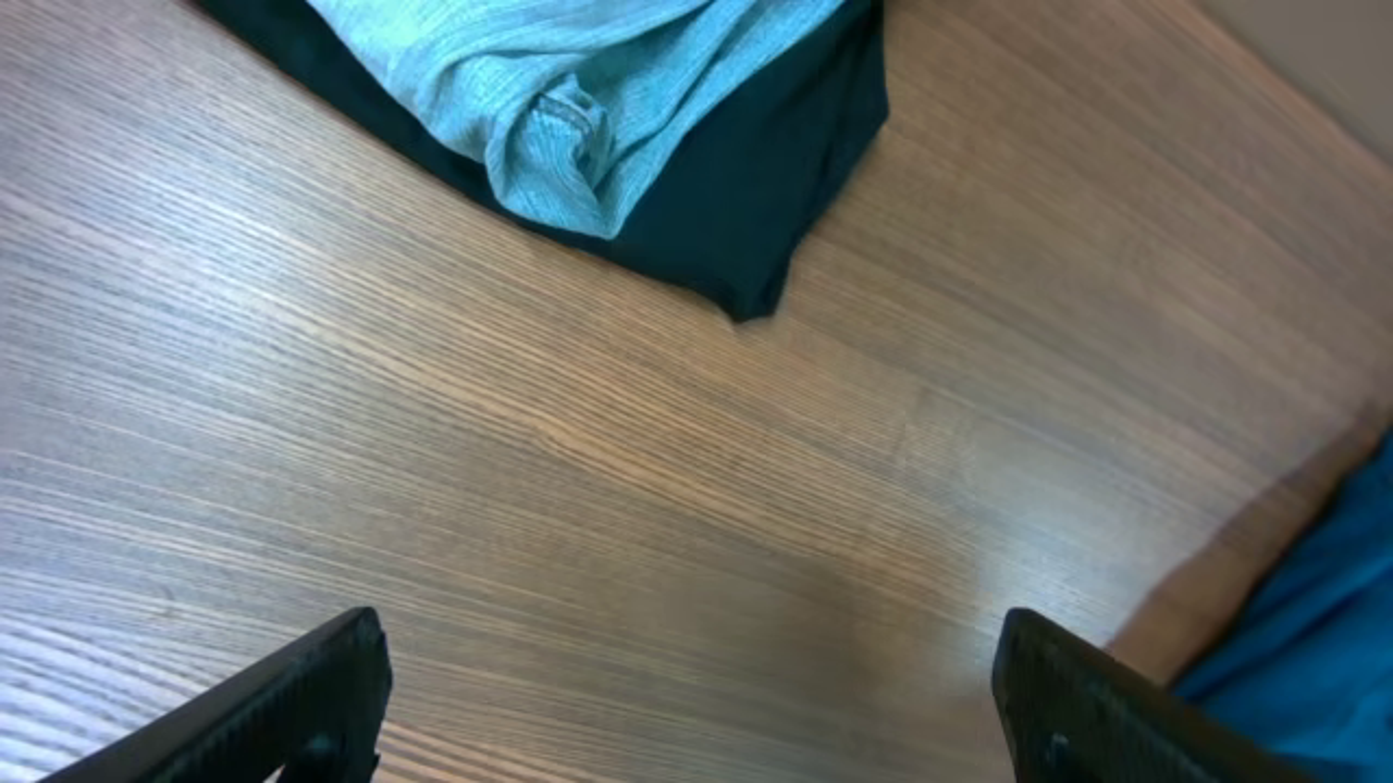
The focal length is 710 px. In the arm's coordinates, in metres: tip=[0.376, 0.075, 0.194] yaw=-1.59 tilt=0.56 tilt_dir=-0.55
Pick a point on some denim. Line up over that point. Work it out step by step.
Denim: pixel (562, 88)
Where the gripper would land: (543, 484)
Gap right in the picture ~ -0.001 m
Gap up in the picture ~ 0.140 m
Picture right, in the arm's axes = (cos(yaw), sin(yaw)) = (cos(-1.59), sin(-1.59)) = (-0.019, -1.000)
Picture up, in the arm's axes = (-sin(yaw), cos(yaw)) = (1.000, -0.019)
Move = gap right * picture right + gap up * picture up = -0.001 * (-0.019, -1.000) + 0.140 * (1.000, -0.019) = (0.140, -0.002) m
New position = tip + move = (0.376, 0.075) + (0.140, -0.002) = (0.516, 0.073) m
Distance to move = sqrt(0.140**2 + (-0.002)**2) = 0.140 m
Lined up to begin with (within 0.02 m)? 0.140 >= 0.02, so no
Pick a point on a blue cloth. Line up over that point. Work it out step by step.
Blue cloth: pixel (1289, 684)
Where the gripper would land: (543, 484)
Gap right in the picture ~ 0.382 m
Gap up in the picture ~ -0.111 m
Picture right, in the arm's axes = (cos(yaw), sin(yaw)) = (cos(-1.59), sin(-1.59)) = (-0.019, -1.000)
Picture up, in the arm's axes = (-sin(yaw), cos(yaw)) = (1.000, -0.019)
Move = gap right * picture right + gap up * picture up = 0.382 * (-0.019, -1.000) + (-0.111) * (1.000, -0.019) = (-0.118, -0.380) m
New position = tip + move = (0.376, 0.075) + (-0.118, -0.380) = (0.258, -0.305) m
Distance to move = sqrt((-0.118)**2 + (-0.380)**2) = 0.398 m
Lined up to begin with (within 0.02 m)? 0.398 >= 0.02, so no
